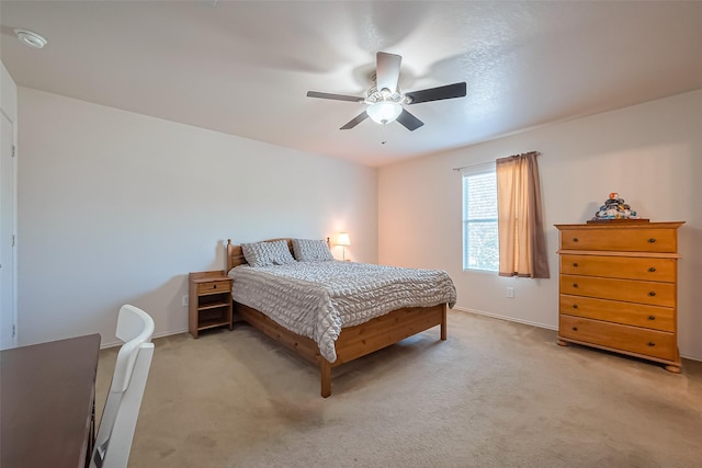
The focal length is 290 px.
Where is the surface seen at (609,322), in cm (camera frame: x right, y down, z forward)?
(248, 85, 279)

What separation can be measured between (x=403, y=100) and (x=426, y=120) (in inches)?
47.1

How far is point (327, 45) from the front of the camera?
2.05 metres

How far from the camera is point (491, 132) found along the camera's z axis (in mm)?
3773

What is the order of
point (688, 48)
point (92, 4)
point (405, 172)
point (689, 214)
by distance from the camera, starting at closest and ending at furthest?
point (92, 4)
point (688, 48)
point (689, 214)
point (405, 172)

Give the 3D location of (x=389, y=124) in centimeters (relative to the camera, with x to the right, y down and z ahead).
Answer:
(47, -132, 351)

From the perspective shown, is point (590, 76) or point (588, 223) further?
point (588, 223)

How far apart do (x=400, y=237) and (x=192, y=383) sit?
387 cm

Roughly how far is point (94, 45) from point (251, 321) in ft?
9.27

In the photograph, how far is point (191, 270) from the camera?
11.9ft

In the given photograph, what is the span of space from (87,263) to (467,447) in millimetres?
3720

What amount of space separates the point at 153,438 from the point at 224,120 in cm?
306

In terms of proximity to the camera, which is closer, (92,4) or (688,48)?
(92,4)

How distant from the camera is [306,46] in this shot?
206 centimetres

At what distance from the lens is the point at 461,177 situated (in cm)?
446

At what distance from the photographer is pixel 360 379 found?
7.89ft

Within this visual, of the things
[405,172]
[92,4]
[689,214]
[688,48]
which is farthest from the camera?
[405,172]

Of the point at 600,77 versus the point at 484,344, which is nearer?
the point at 600,77

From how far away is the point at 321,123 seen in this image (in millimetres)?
3459

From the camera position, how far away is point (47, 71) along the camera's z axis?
241 centimetres

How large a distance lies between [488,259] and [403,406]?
283cm

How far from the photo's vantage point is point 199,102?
116 inches

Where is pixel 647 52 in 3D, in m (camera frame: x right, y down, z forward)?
(2.17, -1.33, 2.13)
